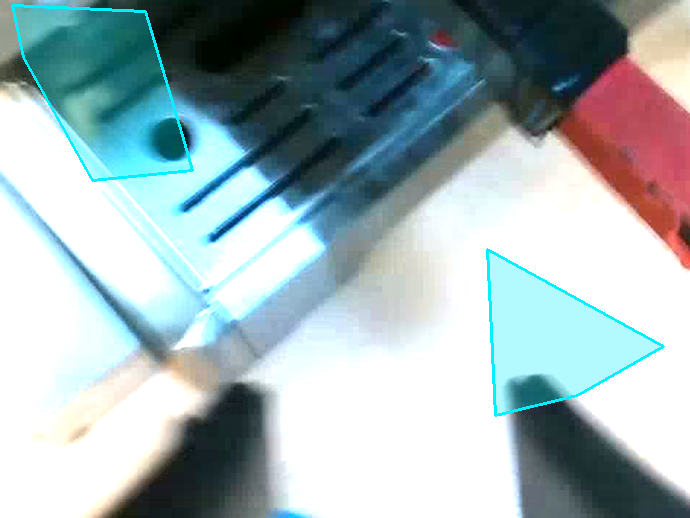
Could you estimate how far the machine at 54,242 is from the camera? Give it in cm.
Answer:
roughly 32.9 centimetres
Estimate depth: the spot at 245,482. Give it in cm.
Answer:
roughly 10.8 centimetres
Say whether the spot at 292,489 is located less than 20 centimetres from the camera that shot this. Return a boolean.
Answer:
false
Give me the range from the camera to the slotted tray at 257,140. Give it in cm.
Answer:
roughly 33.9 centimetres
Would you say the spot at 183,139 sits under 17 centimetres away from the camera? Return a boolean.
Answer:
false
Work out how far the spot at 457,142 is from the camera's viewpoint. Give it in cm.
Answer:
roughly 34.9 centimetres
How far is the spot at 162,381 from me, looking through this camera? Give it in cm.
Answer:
roughly 36.7 centimetres
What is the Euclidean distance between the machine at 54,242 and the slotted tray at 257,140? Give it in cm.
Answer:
roughly 8.3 centimetres
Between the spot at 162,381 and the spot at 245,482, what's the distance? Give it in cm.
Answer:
roughly 26.7 centimetres
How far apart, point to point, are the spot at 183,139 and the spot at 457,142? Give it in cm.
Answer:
roughly 10.7 centimetres
